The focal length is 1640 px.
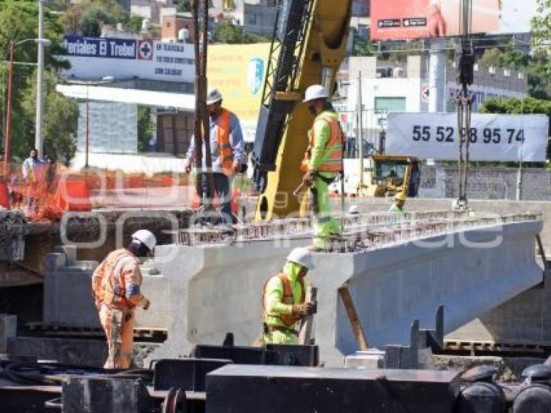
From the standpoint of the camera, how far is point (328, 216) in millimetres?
16659

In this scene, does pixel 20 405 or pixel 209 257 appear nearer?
pixel 20 405

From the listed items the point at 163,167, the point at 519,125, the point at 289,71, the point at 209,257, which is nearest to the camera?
the point at 209,257

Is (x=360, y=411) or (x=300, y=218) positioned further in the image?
(x=300, y=218)

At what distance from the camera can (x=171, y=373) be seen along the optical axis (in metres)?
9.16

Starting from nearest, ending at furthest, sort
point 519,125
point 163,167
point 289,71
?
point 289,71 → point 519,125 → point 163,167

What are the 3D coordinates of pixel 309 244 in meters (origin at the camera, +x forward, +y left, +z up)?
(18.72, -0.39, -0.44)

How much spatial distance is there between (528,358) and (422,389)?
17466mm

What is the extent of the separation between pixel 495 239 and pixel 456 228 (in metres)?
2.08

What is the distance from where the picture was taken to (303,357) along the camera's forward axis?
34.9ft

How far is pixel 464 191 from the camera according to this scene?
1295 inches

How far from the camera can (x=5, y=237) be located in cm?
2373

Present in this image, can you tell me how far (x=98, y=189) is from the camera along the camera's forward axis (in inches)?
1378

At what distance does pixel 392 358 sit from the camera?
33.5ft

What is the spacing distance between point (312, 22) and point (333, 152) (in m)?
9.69

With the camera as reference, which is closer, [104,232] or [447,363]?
[447,363]

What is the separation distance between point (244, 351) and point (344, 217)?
1368cm

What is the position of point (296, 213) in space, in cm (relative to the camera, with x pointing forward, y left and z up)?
(2438, -31, -10)

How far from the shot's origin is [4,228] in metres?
23.6

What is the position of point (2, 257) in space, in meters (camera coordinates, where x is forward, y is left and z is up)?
(23.74, 3.95, -0.74)

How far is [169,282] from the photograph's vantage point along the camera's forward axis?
15.7 metres

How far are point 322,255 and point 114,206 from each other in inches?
698

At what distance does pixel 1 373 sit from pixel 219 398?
6.57 feet
